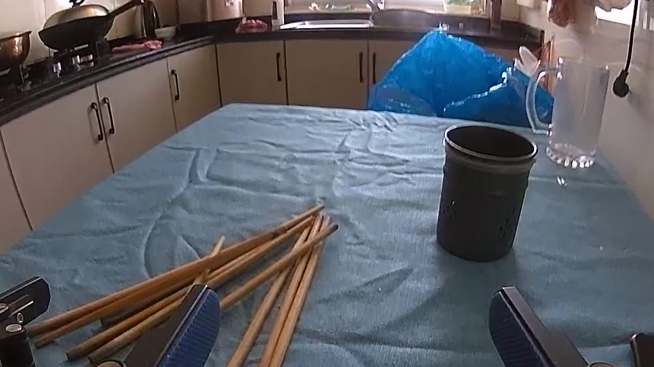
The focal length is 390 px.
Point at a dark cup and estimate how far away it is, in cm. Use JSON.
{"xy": [483, 195], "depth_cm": 30.1}
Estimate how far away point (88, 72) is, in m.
1.005
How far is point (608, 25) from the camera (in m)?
0.724
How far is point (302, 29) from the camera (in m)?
1.574
